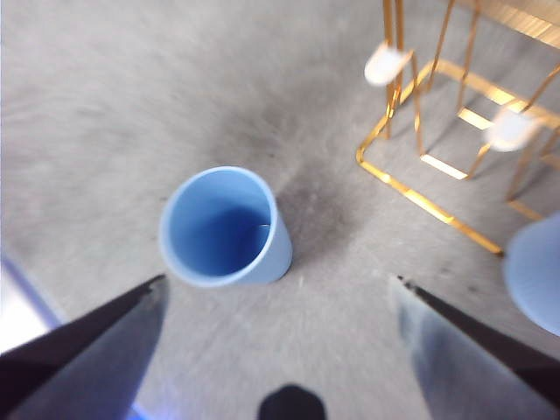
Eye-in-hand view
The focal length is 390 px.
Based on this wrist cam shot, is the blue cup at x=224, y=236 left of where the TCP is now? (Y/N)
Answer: Y
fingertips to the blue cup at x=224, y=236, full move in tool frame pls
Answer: left 2.1 in; down 3.0 in; forward 7.8 in
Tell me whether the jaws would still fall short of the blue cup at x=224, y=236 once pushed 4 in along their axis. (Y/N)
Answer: Y
